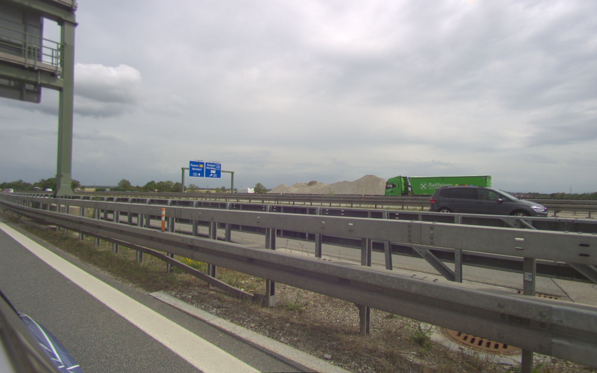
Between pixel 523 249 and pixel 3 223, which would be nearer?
pixel 523 249

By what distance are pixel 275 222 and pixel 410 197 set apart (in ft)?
21.9

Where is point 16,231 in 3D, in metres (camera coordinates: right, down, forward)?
(-9.58, 1.56, 10.74)

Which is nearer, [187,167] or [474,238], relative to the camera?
[474,238]

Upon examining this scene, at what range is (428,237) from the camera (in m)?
9.47

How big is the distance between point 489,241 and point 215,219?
11.9m

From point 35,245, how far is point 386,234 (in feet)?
32.5

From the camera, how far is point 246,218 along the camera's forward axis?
16018mm

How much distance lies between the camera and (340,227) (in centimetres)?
1192

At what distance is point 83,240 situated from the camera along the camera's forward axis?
9.16m

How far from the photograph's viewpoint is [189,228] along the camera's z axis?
11855mm

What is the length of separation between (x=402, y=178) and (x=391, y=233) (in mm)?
36175

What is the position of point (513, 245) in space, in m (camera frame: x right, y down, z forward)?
(5.84, 1.54, 8.26)

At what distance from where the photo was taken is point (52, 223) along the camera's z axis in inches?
436

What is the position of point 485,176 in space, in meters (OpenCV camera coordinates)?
(23.17, -1.11, 37.45)

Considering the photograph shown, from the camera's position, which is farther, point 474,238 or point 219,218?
point 219,218

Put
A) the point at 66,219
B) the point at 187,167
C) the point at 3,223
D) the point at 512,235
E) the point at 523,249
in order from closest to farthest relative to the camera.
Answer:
1. the point at 512,235
2. the point at 523,249
3. the point at 66,219
4. the point at 3,223
5. the point at 187,167

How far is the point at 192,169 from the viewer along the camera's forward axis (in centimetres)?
7971

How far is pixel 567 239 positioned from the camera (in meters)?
1.95

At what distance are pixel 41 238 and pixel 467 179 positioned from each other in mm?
41566

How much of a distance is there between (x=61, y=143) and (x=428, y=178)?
4000 centimetres

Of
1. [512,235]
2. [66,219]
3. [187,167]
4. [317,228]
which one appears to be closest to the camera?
[512,235]

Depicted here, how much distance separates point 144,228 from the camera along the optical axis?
11.1 metres
